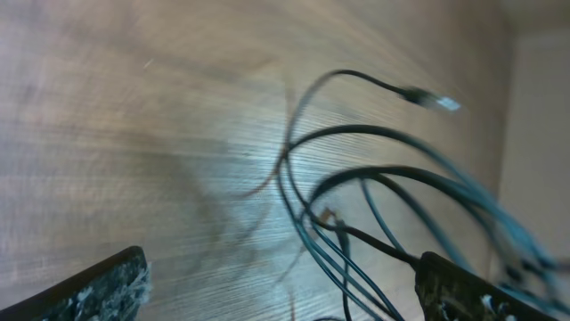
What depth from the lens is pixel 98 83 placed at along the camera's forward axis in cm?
14.8

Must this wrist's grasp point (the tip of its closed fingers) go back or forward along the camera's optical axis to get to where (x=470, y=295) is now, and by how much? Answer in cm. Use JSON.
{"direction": "back", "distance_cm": 2.6}

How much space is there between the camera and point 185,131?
181 millimetres

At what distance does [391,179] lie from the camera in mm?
362

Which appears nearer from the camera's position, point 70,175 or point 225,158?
point 70,175

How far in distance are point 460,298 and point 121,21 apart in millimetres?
190

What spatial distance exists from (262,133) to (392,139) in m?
0.200

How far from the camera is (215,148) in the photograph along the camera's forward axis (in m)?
0.196

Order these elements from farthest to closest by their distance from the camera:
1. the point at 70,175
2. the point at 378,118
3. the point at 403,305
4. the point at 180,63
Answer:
the point at 403,305 > the point at 378,118 > the point at 180,63 > the point at 70,175

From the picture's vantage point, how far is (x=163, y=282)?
0.179 m

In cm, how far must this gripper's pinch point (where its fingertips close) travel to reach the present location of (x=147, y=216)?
11.0

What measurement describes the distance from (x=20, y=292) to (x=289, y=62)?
214 millimetres

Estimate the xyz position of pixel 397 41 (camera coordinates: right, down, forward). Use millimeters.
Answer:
(135, -145, 346)

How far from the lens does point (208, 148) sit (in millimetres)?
193

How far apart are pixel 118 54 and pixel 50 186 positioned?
75 mm

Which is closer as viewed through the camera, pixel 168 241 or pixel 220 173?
pixel 168 241

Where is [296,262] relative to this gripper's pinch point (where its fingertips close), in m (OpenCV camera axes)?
(0.010, 0.057, 0.163)

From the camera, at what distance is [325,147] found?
0.272 m

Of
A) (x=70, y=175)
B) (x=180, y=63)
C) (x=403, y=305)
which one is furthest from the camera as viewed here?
(x=403, y=305)

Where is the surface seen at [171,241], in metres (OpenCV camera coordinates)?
(-0.072, 0.050, 0.181)

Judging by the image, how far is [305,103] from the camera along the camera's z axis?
0.250m

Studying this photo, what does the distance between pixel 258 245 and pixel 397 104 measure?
0.247 meters

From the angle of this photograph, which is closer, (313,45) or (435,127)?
(313,45)

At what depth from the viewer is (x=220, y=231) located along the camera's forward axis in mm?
204

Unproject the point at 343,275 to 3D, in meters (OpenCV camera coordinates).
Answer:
(0.062, 0.122, 0.309)

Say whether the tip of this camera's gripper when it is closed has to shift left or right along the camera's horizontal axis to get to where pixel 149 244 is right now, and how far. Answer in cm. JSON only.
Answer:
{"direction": "left", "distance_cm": 8.1}

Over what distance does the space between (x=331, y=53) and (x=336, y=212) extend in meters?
0.153
